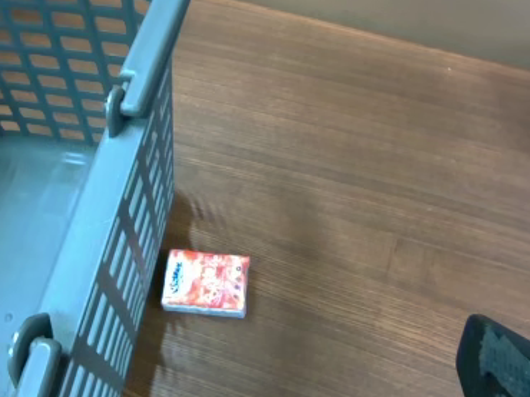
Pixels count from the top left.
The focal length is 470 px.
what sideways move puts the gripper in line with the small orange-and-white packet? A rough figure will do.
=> left 2 cm
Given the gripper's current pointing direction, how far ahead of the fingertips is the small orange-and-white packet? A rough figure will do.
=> about 25 cm
